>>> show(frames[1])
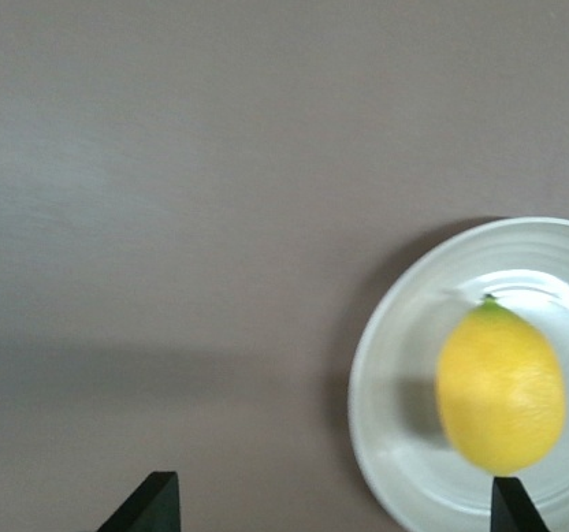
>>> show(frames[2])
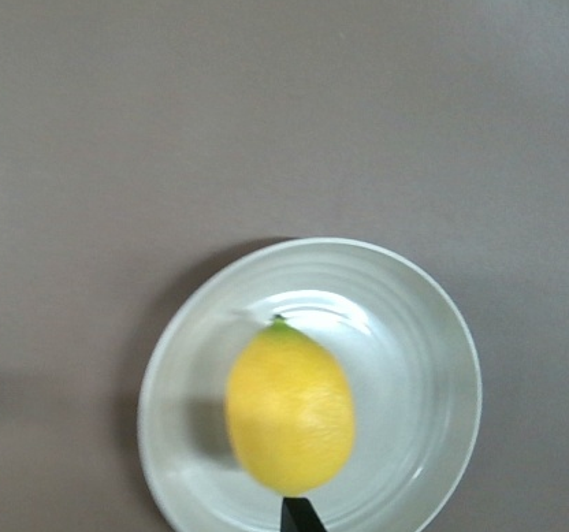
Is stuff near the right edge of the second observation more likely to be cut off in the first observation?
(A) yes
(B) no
(A)

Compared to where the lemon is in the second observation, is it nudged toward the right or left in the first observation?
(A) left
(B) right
(B)

